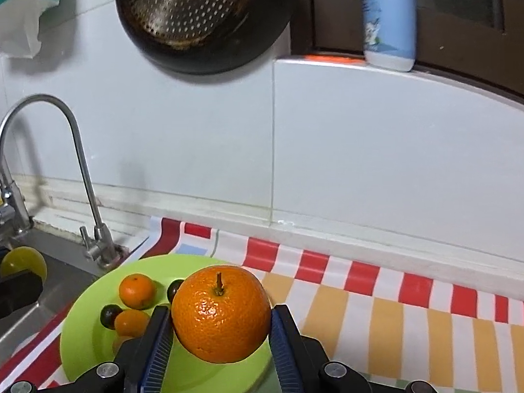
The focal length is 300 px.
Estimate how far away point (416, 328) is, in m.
0.272
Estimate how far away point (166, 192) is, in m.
0.447
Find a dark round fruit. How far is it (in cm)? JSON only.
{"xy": [109, 314], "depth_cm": 28.9}
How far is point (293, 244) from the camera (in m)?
0.377
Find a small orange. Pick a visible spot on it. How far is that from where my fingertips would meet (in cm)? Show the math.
Where the fingertips would meet: at (223, 315), depth ≈ 12.9 cm
Small orange: at (220, 305), depth ≈ 10.7 cm
Forward = object depth − fingertip depth = 10.7 − 12.9 = -2.2 cm
Right of the fingertips ≈ -0.1 cm
Down from the fingertips ≈ -1.0 cm
Straight-line distance = √(forward² + right² + down²) = √((-2.2)² + (-0.1)² + (-1.0)²) = 2.4 cm
